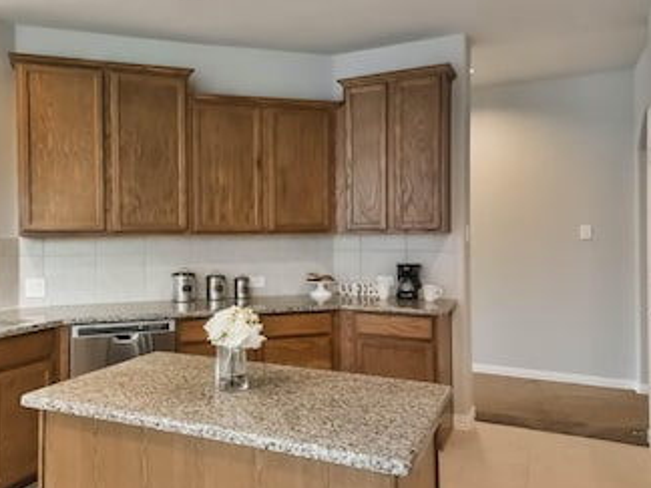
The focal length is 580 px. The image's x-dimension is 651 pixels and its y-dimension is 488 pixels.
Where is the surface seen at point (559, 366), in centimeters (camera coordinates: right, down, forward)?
(201, 108, 553)

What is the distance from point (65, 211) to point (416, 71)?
2.43m

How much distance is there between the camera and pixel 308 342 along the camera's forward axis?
3.74 metres

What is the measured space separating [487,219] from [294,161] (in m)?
2.34

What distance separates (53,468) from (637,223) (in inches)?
196

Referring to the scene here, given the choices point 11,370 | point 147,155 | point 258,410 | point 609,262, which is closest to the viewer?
point 258,410

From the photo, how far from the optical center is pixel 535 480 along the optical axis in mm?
3413

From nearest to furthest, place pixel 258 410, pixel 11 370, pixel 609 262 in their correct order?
pixel 258 410, pixel 11 370, pixel 609 262

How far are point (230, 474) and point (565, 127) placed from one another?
4.85 m

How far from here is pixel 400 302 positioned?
13.3ft

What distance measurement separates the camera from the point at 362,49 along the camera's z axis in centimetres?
436

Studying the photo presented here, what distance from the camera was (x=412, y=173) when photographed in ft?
13.1

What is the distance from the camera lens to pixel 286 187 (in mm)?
4102

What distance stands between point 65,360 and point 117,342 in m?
0.30

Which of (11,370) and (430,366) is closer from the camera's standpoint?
(11,370)

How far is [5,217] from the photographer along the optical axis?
337cm

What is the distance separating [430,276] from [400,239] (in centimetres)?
33

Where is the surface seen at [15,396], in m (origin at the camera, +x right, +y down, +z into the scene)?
(-1.61, 0.80, 2.81)

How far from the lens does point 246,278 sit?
4.17 meters

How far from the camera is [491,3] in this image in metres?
3.57

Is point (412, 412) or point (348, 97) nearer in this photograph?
point (412, 412)

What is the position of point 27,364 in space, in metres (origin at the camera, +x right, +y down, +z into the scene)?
(-1.59, 0.64, 2.89)

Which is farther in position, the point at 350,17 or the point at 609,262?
the point at 609,262
